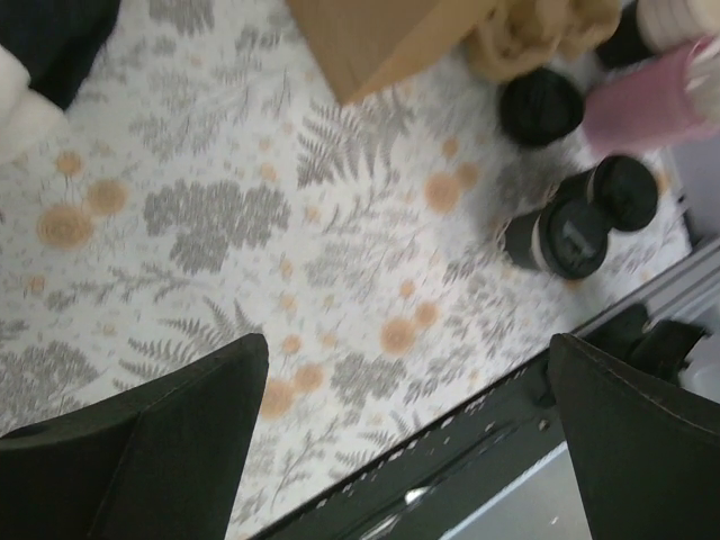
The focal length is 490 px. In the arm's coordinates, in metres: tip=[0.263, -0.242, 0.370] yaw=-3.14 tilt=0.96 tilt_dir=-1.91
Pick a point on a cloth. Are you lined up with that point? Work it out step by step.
Cloth: pixel (19, 45)
Spot straight below the gripper: (255, 297)
Error right in the picture ≈ -0.166 m
Error up in the picture ≈ 0.174 m
Picture right, in the arm's axes = (cos(yaw), sin(yaw)) = (cos(-3.14), sin(-3.14)) = (-1.000, -0.002)
Picture up, in the arm's axes = (-sin(yaw), cos(yaw)) = (0.002, -1.000)
Move = error right × picture right + error up × picture up = -0.166 × (-1.000, -0.002) + 0.174 × (0.002, -1.000) = (0.166, -0.174) m
New position = tip + move = (0.263, -0.242) + (0.166, -0.174) = (0.429, -0.416) m
Length of the move = √(0.166² + (-0.174)²) = 0.240 m
Lined up (within 0.02 m)? 0.240 ≥ 0.02, so no
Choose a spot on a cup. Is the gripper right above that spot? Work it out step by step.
Cup: pixel (556, 239)
Spot straight below the gripper: (255, 297)
Error right in the picture ≈ 0.270 m
Error up in the picture ≈ 0.059 m
Picture right, in the arm's axes = (cos(yaw), sin(yaw)) = (cos(-3.14), sin(-3.14)) = (-1.000, -0.002)
Picture up, in the arm's axes = (-sin(yaw), cos(yaw)) = (0.002, -1.000)
Move = error right × picture right + error up × picture up = 0.270 × (-1.000, -0.002) + 0.059 × (0.002, -1.000) = (-0.270, -0.060) m
New position = tip + move = (0.263, -0.242) + (-0.270, -0.060) = (-0.007, -0.302) m
Length of the move = √((-0.270)² + (-0.060)²) = 0.277 m
Lined up (within 0.02 m)? 0.277 ≥ 0.02, so no
